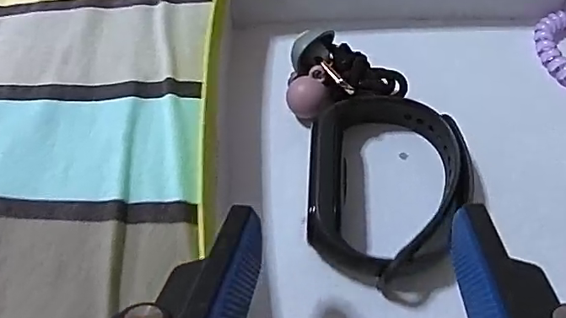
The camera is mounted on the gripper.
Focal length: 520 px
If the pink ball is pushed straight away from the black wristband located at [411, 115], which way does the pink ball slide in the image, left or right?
left
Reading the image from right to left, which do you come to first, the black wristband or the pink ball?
the black wristband
